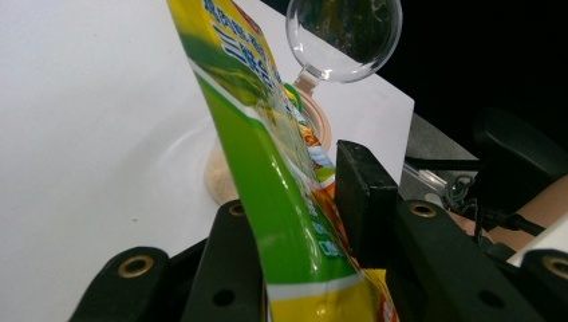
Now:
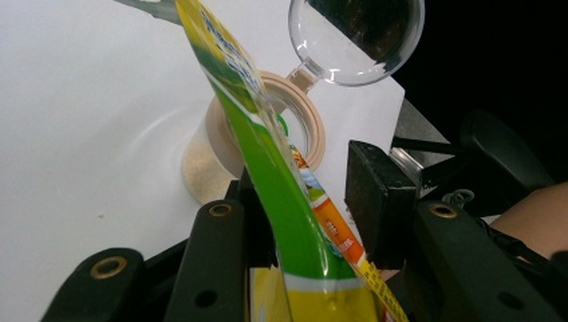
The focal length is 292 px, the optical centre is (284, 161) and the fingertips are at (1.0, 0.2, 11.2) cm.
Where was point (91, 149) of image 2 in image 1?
[126, 164]
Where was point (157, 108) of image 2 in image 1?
[181, 127]
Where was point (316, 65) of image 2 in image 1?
[316, 68]
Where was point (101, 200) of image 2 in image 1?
[135, 206]
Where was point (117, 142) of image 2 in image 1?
[148, 157]
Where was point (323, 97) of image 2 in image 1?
[333, 108]
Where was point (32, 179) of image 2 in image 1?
[78, 190]
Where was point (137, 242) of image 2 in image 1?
[165, 242]
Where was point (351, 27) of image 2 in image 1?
[340, 31]
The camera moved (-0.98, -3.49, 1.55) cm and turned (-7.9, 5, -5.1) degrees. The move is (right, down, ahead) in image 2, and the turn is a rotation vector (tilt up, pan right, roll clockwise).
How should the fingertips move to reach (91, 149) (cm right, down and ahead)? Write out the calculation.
In image 1: (126, 164)
Lens distortion: small
Without the rotation = (126, 164) rotated by (7.9, -5, 5.1) degrees = (91, 106)
Disparity in y = 106 − 149 = -43 px
Pixels from centre = 106 − 161 = -55 px
Depth = (focal length × move down − pixels from centre × move ahead) ÷ disparity = (292 × (-3.49) − (-55) × 1.55) ÷ (-43) = (-1019.08 − (-85.25)) ÷ (-43) = -933.83 ÷ (-43) = 21.7 cm
Right of the camera ≈ -14.5 cm
Down from the camera ≈ -0.9 cm
Offset = (right, down, depth) − fingertips = (-14.5, -0.9, 21.7) − (1.0, 0.2, 11.2) = (-15.5, -1.1, 10.5) cm
Between the fingers? no
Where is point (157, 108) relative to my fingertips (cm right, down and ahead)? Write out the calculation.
In image 1: (181, 127)
Lens distortion: small
Without the rotation = (181, 127) rotated by (7.9, -5, 5.1) degrees = (153, 72)
Disparity in y = 72 − 108 = -36 px
Pixels from centre = 72 − 161 = -89 px
Depth = (focal length × move down − pixels from centre × move ahead) ÷ disparity = (292 × (-3.49) − (-89) × 1.55) ÷ (-36) = (-1019.08 − (-137.95)) ÷ (-36) = -881.13 ÷ (-36) = 24.5 cm
Right of the camera = (x − centre x) × depth ÷ focal length = (157 − 284) × 24.5 ÷ 292 = -10.7 cm
Down from the camera = (y − centre y) × depth ÷ focal length = (108 − 161) × 24.5 ÷ 292 = -4.4 cm
Offset = (right, down, depth) − fingertips = (-10.7, -4.4, 24.5) − (1.0, 0.2, 11.2) = (-11.7, -4.6, 13.3) cm
Between the fingers? no
